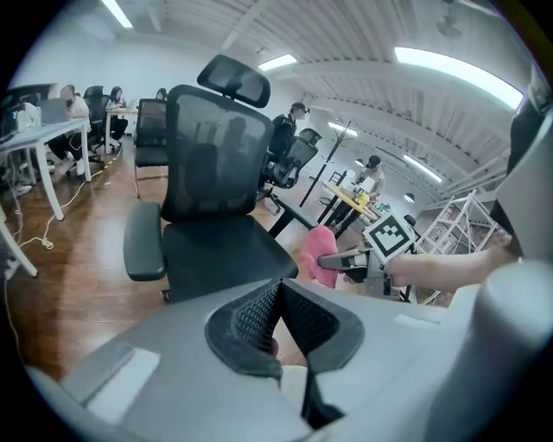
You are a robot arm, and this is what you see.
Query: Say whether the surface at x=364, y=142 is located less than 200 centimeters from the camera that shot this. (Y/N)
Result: N
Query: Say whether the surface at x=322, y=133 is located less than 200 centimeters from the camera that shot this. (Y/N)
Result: N
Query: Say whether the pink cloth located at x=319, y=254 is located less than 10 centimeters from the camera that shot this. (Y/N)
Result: N
